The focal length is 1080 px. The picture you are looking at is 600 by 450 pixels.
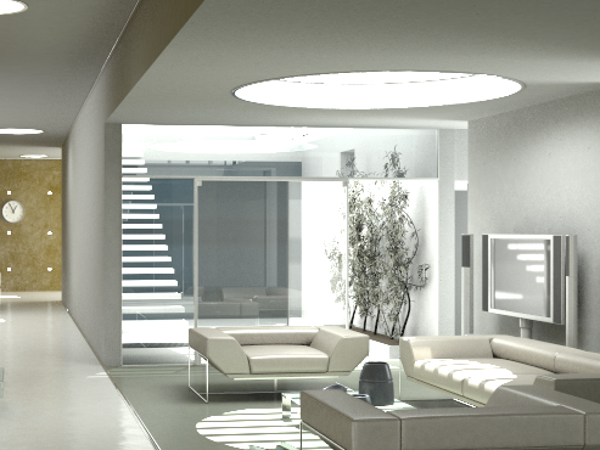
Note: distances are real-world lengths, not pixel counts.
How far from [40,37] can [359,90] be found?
3.10 metres

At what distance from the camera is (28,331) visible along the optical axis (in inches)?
622

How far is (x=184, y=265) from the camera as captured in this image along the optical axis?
475 inches

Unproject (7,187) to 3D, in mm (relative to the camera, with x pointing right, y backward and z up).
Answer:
(-7203, -26103, 920)

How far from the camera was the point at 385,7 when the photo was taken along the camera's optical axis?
19.3 ft

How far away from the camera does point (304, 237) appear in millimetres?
12374

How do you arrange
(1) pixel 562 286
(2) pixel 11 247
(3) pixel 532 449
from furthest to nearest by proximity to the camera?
(2) pixel 11 247 > (1) pixel 562 286 > (3) pixel 532 449

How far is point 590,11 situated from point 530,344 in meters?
3.58

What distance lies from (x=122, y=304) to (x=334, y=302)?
2428 mm

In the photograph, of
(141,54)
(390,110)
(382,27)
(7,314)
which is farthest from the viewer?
(7,314)

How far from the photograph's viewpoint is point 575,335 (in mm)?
9222

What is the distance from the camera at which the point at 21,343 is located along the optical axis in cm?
1407

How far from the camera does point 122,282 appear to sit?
11.9 metres

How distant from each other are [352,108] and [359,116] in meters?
0.79

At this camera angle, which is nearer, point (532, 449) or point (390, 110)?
point (532, 449)

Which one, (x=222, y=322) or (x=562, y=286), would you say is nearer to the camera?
(x=562, y=286)

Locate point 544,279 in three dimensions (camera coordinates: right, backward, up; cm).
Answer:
(216, -988, -48)

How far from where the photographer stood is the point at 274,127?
12329 millimetres

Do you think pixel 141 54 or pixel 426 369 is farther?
pixel 426 369

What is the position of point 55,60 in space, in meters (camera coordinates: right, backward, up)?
(-2.57, -11.16, 1.74)

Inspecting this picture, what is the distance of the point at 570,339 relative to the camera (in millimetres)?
9227

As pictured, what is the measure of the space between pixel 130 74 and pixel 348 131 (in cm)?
399

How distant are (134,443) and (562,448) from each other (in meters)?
3.15
